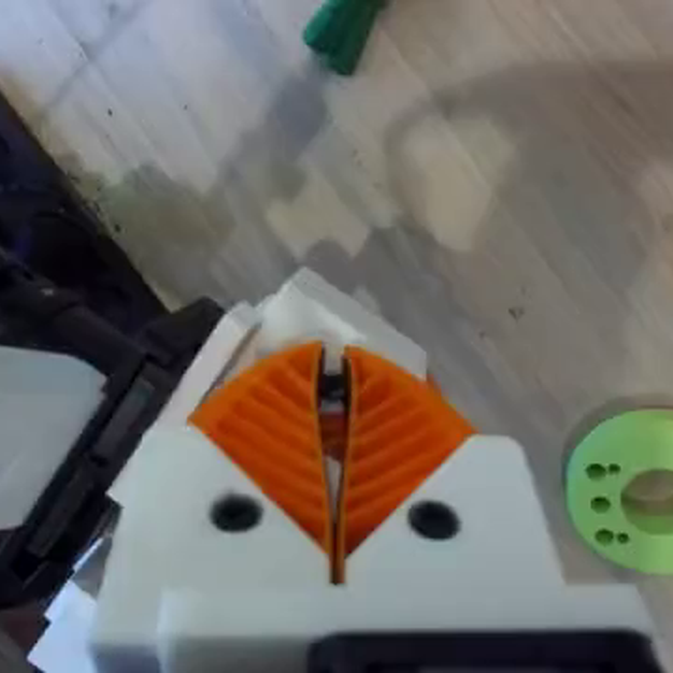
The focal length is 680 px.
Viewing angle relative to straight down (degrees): 23
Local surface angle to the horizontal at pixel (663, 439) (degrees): 5
